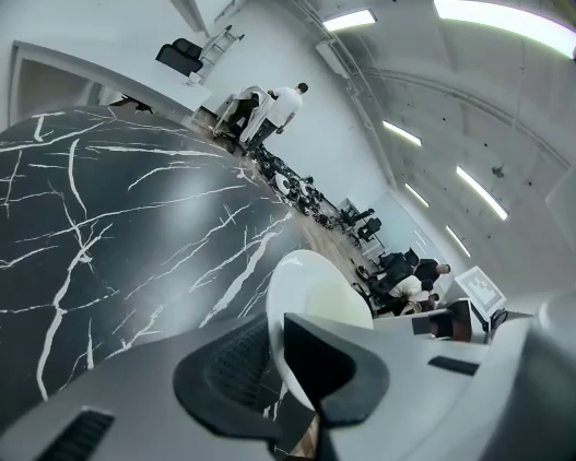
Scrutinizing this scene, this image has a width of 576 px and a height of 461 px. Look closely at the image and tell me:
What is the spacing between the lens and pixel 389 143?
15.231 feet

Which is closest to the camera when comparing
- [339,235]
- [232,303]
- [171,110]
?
[232,303]

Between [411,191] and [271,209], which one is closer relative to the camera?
[271,209]

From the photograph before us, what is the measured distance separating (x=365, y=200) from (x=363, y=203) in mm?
173

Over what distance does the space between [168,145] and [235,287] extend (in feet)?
1.22

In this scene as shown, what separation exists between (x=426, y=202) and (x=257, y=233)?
7.34m

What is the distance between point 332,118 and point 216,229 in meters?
5.06

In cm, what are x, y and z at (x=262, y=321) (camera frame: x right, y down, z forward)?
(-1.5, 5.6, 9.2)

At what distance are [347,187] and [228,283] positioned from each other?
6287 millimetres

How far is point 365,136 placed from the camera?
4.62 m

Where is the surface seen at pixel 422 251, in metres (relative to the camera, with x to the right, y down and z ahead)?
(4.786, 0.712, 4.990)

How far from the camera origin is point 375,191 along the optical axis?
21.185ft

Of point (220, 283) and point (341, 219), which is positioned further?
point (341, 219)

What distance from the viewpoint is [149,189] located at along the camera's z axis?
8.39 inches

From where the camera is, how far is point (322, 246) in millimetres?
2974

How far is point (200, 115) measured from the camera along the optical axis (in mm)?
2750

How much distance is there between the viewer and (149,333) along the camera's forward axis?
0.368ft

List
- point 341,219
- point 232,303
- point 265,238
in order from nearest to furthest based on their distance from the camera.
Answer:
point 232,303 < point 265,238 < point 341,219

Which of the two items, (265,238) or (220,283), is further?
(265,238)

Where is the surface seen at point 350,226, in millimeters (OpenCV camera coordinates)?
(2007, -131, 5165)

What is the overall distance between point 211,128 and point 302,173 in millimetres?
3017

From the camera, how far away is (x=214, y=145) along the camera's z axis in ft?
1.68

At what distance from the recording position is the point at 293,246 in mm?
461
